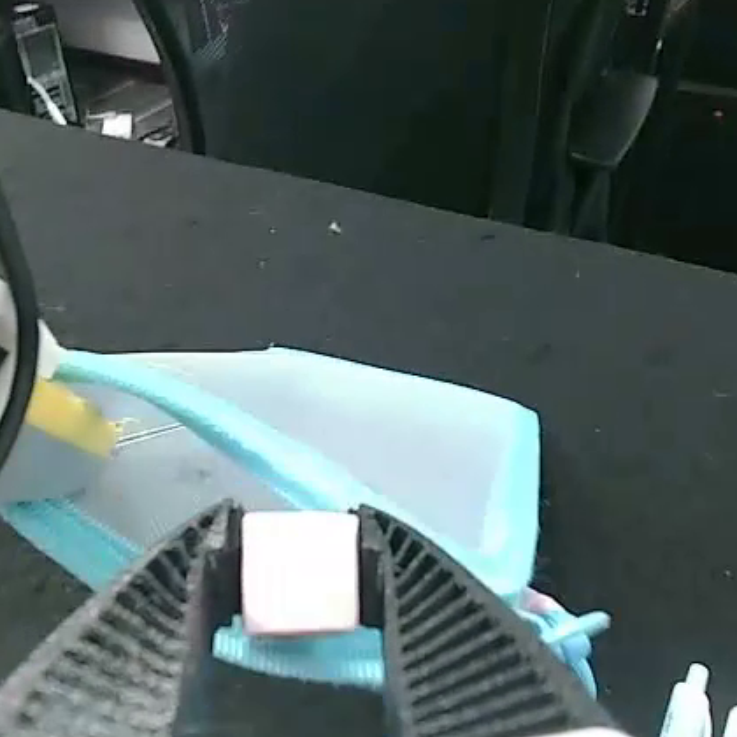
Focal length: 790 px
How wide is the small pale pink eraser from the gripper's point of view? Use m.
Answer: About 0.018 meters across.
